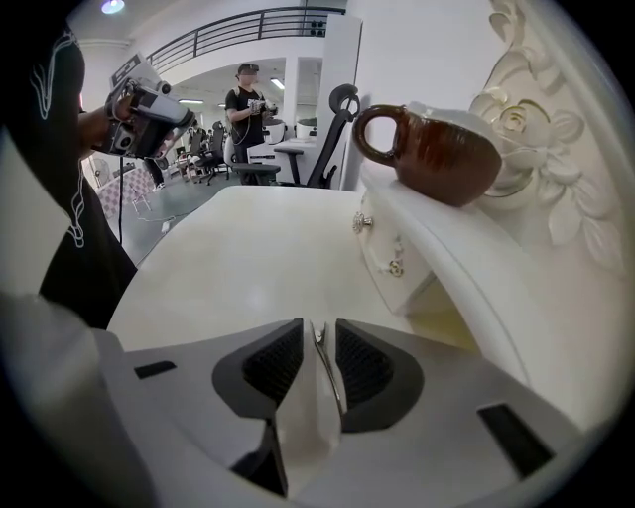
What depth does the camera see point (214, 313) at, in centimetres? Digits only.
11.2
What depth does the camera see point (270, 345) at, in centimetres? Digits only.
6.9
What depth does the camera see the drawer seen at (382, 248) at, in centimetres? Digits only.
13.5
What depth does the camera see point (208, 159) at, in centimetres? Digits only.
211.0
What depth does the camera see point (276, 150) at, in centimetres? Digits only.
107.1
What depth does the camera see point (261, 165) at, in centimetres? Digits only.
64.2
